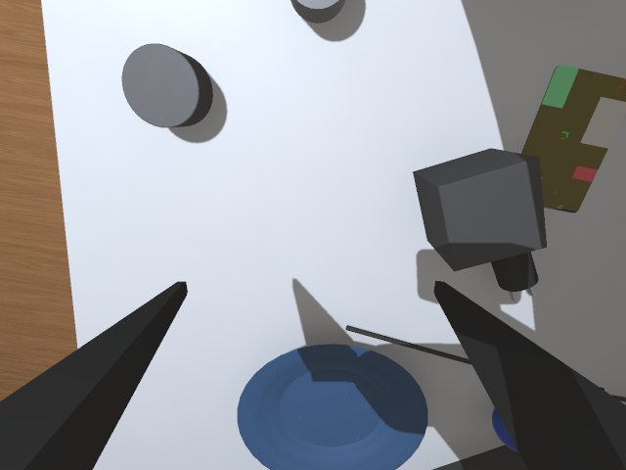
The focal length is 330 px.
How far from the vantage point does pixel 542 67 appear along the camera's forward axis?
20.1 cm

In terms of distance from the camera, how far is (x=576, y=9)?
0.19m

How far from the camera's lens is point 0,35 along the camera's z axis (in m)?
0.84

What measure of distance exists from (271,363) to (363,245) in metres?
0.12

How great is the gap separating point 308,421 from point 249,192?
0.21m

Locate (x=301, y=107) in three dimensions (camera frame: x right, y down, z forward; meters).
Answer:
(-0.007, -0.082, 0.212)

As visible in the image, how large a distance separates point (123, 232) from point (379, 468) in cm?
30.0

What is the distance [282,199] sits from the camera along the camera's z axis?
0.23m

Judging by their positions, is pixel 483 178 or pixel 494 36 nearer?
pixel 483 178

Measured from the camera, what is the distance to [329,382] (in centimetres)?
28.3

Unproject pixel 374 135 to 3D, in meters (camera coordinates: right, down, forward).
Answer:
(0.040, -0.066, 0.217)

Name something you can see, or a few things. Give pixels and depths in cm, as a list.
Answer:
- plate (332,410): 29.4 cm
- plug (515,274): 22.4 cm
- cylinder (166,86): 18.5 cm
- cube (482,207): 17.8 cm
- card (574,132): 21.3 cm

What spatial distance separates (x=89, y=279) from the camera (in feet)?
0.84

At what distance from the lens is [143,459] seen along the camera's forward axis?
1.067 ft

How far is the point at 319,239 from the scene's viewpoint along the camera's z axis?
24.3 cm

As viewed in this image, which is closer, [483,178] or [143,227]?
[483,178]

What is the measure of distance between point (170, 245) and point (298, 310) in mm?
111

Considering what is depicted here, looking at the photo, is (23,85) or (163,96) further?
(23,85)
